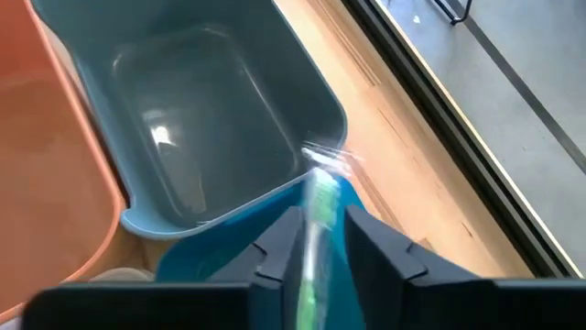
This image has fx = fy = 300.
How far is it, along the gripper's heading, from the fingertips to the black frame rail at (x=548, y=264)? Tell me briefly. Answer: Approximately 11.1 cm.
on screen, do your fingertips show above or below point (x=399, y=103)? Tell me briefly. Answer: The fingertips appear below point (x=399, y=103) in the 2D image.
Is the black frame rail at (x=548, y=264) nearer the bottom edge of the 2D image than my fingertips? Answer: Yes.
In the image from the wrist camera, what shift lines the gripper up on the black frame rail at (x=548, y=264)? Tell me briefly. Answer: Go 20.3 cm to the right and 11.3 cm down.
